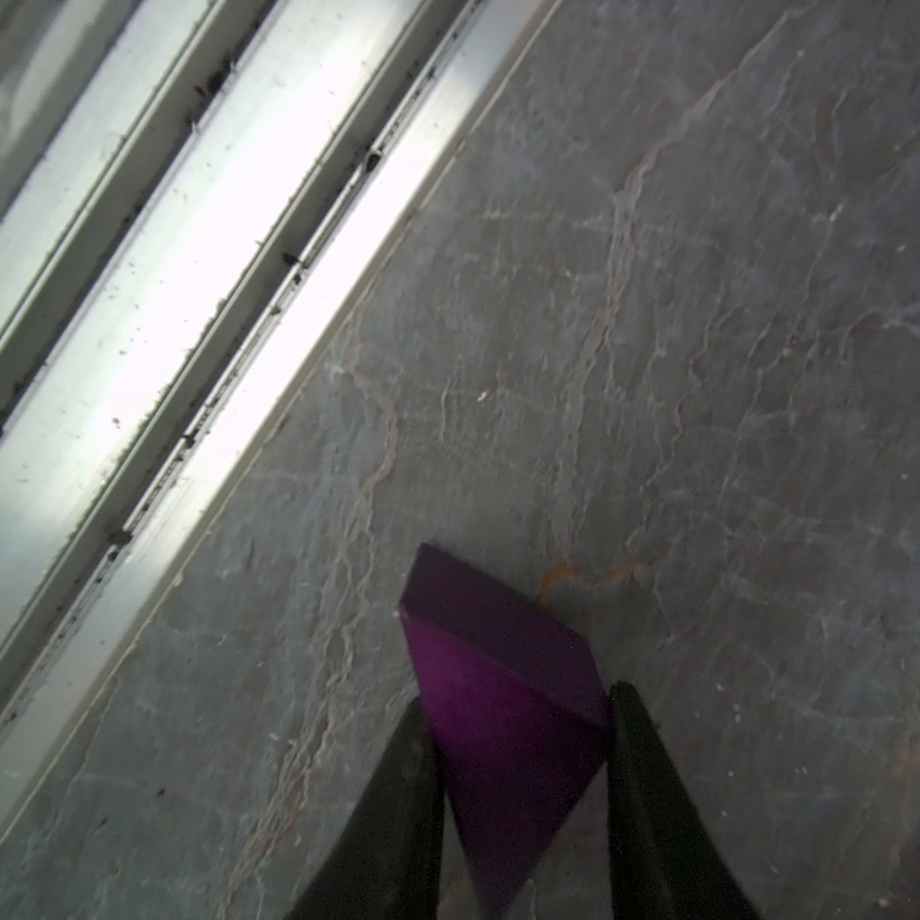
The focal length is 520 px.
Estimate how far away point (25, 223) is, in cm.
9.6
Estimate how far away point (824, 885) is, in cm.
12.8
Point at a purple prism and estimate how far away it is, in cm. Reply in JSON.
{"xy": [514, 701], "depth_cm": 8.5}
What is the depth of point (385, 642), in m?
0.110
